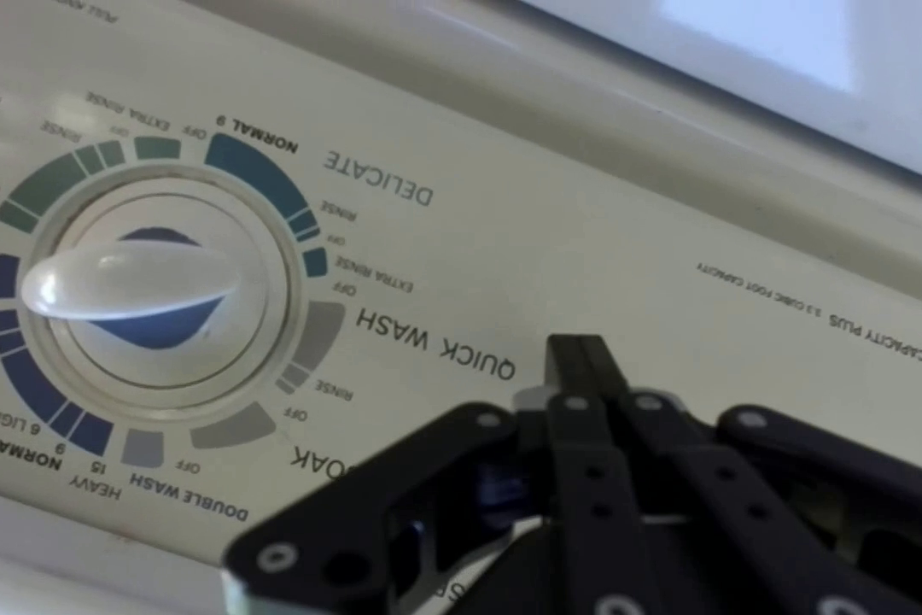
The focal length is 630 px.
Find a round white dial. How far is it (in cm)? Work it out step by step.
Position in the image: (164, 286)
Endpoints: (125, 240), (135, 318)
Size in the image = √((135 - 125)² + (318 - 240)²) = 79 px
Physical size ≈ 1.8 cm
Distance from the camera = focal length × physical size / size in the image = 630 × 1.8 / 79 = 14.4 cm
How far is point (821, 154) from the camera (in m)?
0.20
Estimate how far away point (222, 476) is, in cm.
17.2
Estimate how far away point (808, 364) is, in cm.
19.4
